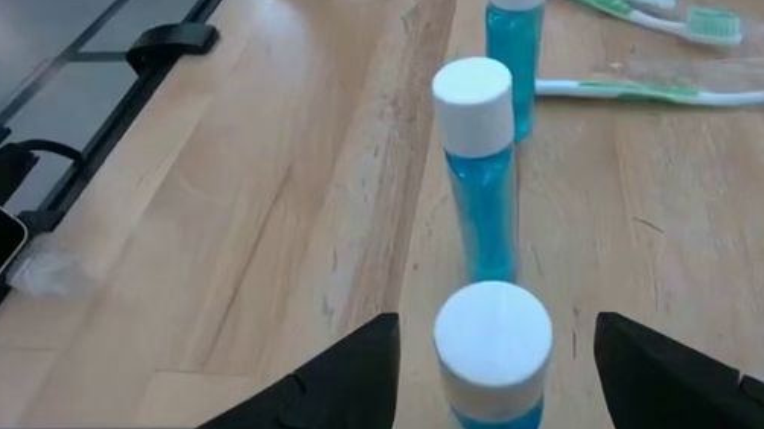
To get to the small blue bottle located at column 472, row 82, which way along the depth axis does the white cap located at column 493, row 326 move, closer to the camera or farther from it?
Farther.

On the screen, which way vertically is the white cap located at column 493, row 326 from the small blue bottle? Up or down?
Down.

